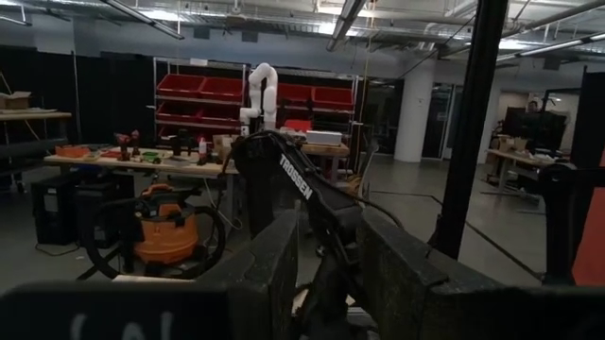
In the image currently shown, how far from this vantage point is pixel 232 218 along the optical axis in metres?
3.08

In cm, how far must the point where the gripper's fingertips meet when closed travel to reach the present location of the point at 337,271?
34.8

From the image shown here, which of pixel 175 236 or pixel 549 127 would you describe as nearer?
pixel 175 236

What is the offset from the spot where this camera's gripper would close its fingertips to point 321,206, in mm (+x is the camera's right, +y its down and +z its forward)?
(15, 29, 331)

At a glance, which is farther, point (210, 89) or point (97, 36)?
point (97, 36)

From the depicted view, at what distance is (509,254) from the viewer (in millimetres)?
2989

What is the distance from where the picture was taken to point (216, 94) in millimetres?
3703

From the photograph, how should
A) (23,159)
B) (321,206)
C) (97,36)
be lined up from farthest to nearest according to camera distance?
(97,36) → (23,159) → (321,206)

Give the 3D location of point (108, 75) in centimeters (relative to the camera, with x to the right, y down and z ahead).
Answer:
(-264.2, -131.6, 408.2)

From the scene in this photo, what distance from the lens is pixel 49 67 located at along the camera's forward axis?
4102mm

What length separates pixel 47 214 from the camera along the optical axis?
255.4 cm

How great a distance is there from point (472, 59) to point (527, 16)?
451.0 cm

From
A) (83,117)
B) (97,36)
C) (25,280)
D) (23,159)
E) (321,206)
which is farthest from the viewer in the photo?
(97,36)

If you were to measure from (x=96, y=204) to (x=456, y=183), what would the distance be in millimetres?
2735

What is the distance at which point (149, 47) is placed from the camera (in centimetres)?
514.4

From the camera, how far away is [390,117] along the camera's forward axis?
17.413ft

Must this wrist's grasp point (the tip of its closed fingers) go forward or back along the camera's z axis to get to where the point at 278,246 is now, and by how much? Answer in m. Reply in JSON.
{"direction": "back", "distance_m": 0.034}

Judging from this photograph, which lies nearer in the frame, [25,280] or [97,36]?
[25,280]

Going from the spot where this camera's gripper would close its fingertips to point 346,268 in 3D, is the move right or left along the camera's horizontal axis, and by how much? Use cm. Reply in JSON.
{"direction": "right", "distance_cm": 4.6}

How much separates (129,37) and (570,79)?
23.907 ft

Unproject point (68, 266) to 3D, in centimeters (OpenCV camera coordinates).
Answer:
(-178.7, 71.3, 229.2)

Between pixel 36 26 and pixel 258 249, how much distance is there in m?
7.02

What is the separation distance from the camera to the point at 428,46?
5.15 meters

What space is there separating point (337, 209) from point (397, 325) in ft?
1.19

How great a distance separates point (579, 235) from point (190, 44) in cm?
558.4

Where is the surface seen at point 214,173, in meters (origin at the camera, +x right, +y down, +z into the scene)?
(-0.779, 0.005, 2.639)

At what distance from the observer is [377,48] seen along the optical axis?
17.066ft
